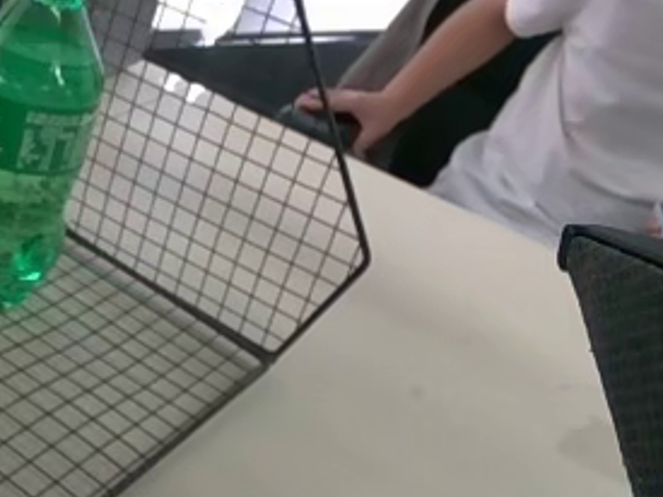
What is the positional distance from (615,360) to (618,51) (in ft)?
3.60

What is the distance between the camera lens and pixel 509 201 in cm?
125.3

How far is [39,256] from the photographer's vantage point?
1.312 feet

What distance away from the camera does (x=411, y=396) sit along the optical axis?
47.8cm

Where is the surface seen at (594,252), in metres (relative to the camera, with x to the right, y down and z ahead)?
(0.027, 0.000, 0.107)

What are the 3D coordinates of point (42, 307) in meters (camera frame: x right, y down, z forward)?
(-0.130, 0.027, 0.415)

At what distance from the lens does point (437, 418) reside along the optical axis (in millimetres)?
471

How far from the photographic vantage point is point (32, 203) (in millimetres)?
376

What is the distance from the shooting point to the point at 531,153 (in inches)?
48.34

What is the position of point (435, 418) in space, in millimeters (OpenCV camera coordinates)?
(46, 79, 470)

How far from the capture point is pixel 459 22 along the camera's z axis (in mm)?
1236

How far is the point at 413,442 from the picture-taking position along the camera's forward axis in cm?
44.3

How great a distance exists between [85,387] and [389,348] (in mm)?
183

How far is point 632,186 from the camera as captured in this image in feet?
3.88
